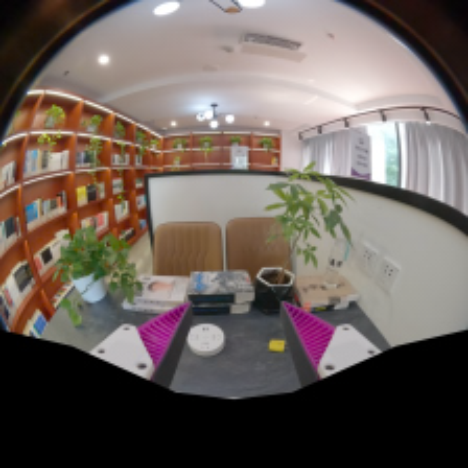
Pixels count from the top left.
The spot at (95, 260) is 18 centimeters above the table.
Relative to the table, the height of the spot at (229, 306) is 3 centimeters.
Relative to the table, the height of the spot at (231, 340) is 0 centimeters.
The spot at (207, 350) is 3 centimeters above the table.
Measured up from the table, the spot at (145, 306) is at 2 centimeters.
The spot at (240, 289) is 8 centimeters above the table.
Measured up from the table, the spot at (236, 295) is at 7 centimeters.
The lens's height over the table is 44 centimeters.
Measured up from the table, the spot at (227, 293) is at 8 centimeters.
